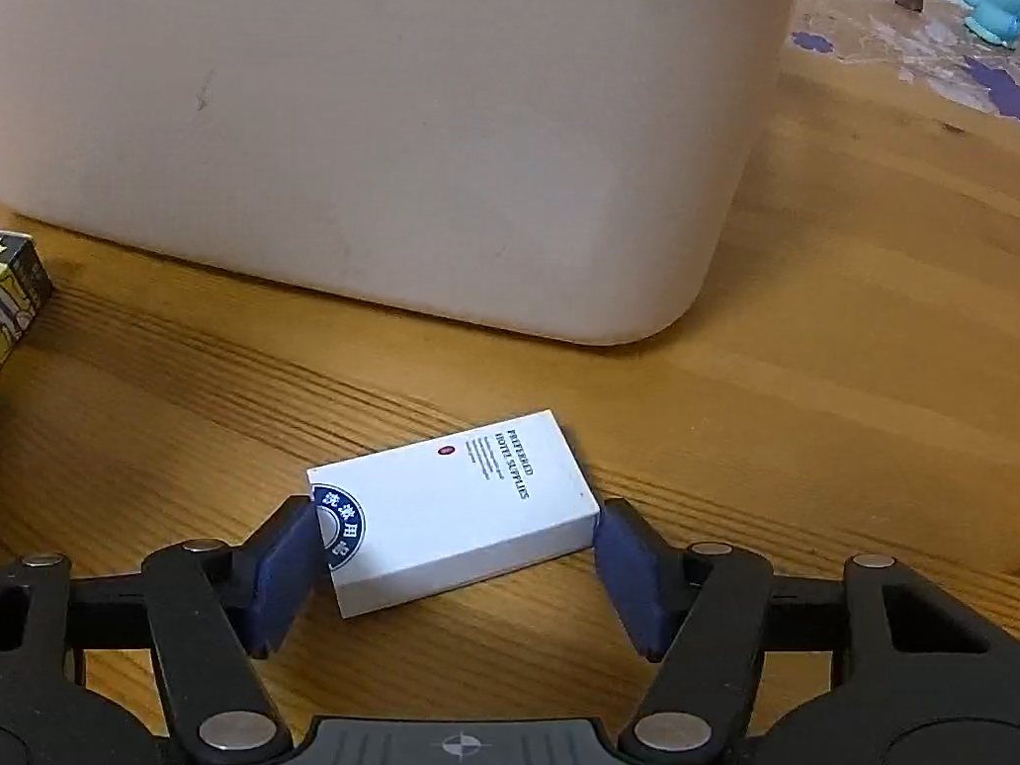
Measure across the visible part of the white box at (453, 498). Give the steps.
Actual span ≈ 3.1 cm
Opposite edges: (438, 437), (474, 580)
Apparent span = √((474 - 438)² + (580 - 437)²) = 147 px
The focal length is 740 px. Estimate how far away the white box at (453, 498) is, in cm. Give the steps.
Distance = focal length · actual span / apparent span = 740 · 3.1 / 147 = 15.6 cm
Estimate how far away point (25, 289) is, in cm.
21.0
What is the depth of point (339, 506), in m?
0.144
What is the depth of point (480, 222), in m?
0.168
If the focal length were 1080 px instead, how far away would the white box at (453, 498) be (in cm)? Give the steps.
Distance = focal length · actual span / apparent span = 1080 · 3.1 / 147 = 22.8 cm
